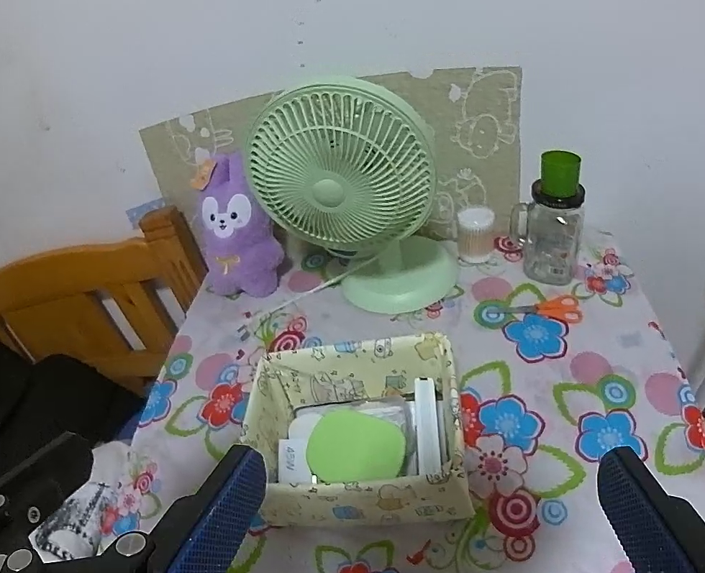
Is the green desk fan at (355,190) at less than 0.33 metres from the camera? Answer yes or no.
no
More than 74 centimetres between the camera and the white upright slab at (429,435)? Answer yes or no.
no
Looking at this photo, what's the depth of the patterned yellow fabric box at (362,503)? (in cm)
approximately 34.0 centimetres
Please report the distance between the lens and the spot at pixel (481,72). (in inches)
approximately 22.2 inches
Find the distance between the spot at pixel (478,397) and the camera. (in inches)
approximately 18.8 inches
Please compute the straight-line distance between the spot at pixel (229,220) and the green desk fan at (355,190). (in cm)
approximately 27.9 centimetres
